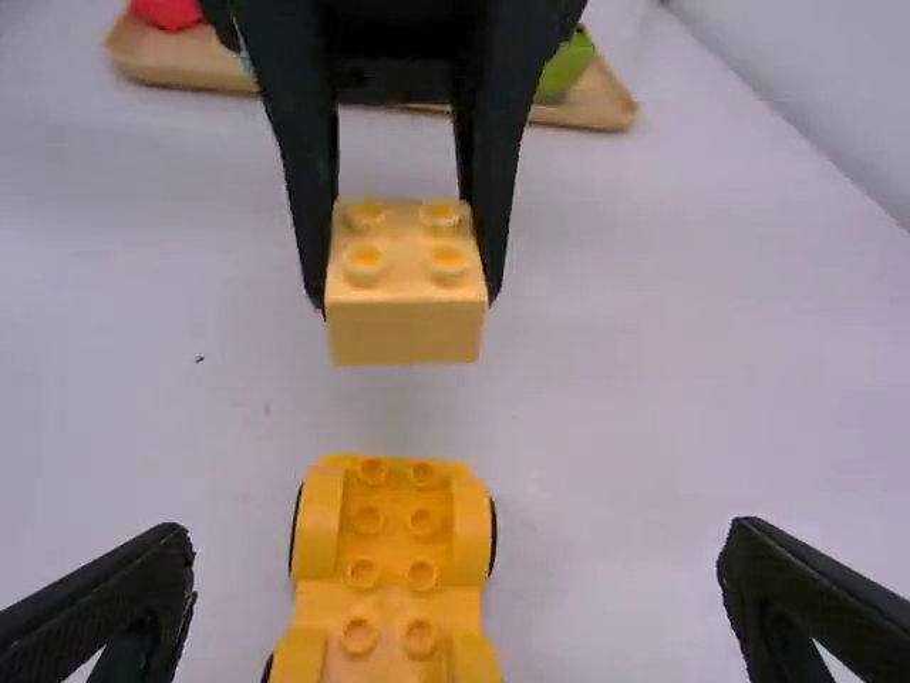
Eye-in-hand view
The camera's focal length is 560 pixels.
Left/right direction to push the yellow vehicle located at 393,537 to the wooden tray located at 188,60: left.
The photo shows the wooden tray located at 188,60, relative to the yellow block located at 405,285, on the left.
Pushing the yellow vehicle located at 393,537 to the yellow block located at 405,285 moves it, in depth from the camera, closer
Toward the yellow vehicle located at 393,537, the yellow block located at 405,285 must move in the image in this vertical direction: down.
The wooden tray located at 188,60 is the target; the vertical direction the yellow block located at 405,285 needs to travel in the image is up.
